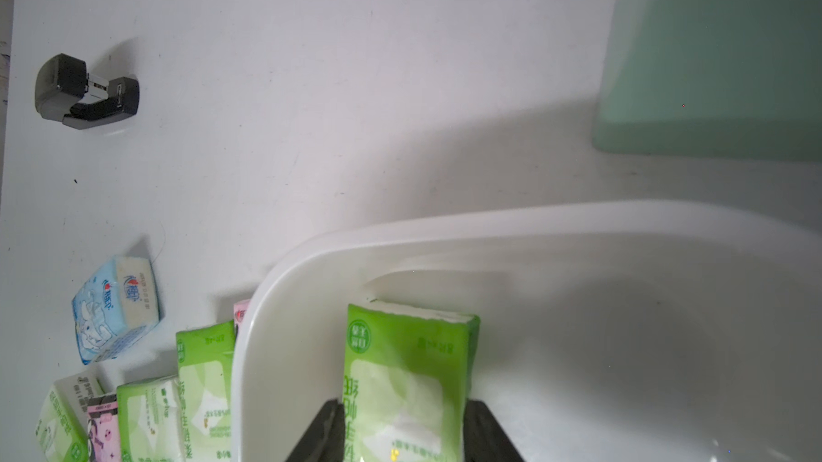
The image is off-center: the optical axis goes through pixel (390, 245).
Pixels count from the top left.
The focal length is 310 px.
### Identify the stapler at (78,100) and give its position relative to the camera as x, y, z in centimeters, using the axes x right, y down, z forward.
(-24.2, -10.2, 23.3)

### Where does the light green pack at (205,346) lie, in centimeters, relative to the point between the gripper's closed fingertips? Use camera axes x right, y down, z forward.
(-10.5, 0.2, 7.3)

